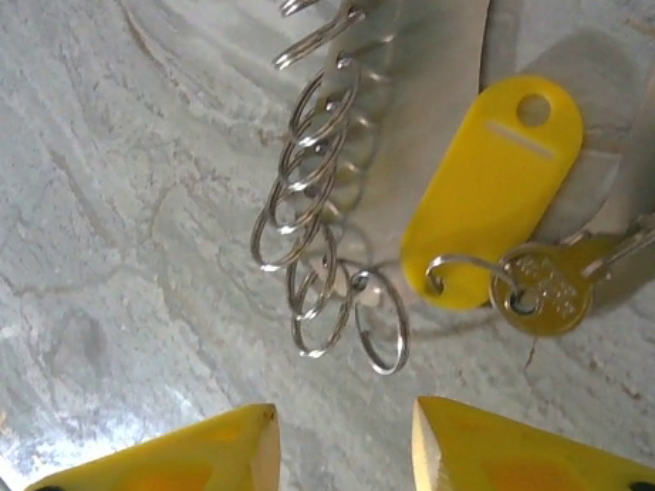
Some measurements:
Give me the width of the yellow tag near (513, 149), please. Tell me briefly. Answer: 2.1 cm
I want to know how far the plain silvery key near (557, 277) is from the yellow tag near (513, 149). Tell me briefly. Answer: Just about 2.5 cm.
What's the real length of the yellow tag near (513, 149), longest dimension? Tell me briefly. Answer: 4.9 cm, roughly.
